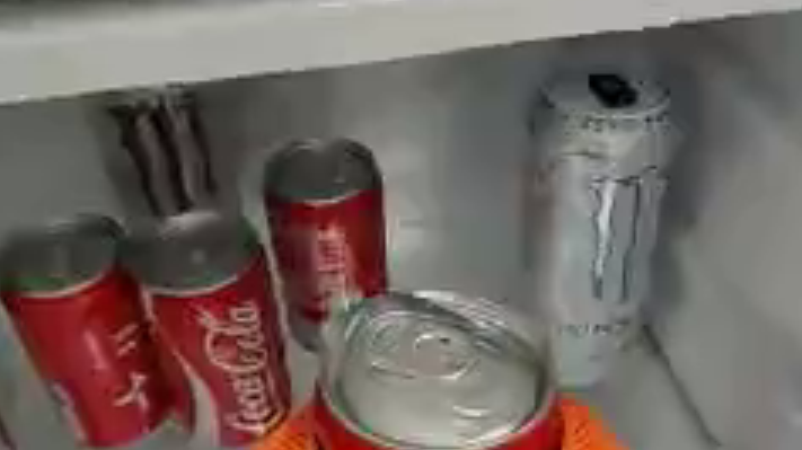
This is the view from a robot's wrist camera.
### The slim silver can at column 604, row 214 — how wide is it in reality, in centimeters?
4.9 centimeters

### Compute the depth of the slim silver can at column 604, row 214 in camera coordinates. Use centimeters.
33.9 centimeters

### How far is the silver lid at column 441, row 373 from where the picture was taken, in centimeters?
17.5 centimeters

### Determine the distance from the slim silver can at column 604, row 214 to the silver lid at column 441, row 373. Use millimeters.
186 millimeters

